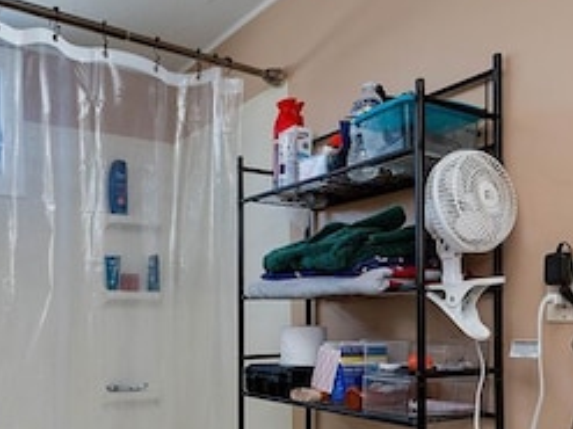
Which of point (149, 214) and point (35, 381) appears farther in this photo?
point (149, 214)

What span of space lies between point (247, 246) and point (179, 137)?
1.48 feet

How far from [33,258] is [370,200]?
102 centimetres

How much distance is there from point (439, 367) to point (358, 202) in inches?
23.6

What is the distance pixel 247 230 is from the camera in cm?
204

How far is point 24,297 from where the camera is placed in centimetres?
157

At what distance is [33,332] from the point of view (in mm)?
1572

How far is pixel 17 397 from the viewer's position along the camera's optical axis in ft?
4.94

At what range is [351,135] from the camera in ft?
4.82

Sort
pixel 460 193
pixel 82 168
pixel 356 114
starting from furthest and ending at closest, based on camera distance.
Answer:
1. pixel 82 168
2. pixel 356 114
3. pixel 460 193

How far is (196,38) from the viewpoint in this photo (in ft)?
7.62

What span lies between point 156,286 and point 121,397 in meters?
0.41

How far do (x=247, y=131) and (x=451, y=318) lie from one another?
1.15 m

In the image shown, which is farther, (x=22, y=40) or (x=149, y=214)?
(x=149, y=214)

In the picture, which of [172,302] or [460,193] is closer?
[460,193]

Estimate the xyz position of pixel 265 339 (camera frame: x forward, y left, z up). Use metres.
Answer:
(1.92, 0.08, -0.45)

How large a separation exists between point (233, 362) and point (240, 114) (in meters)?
0.88

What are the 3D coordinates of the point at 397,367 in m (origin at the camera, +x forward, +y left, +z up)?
(1.29, -0.24, -0.36)

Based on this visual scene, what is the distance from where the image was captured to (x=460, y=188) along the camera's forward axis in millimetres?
1217

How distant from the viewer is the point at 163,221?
1.94m

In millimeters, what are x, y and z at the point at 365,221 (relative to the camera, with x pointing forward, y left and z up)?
(1424, -175, -32)

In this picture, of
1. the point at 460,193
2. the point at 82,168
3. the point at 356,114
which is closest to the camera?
the point at 460,193

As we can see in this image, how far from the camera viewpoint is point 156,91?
1952mm
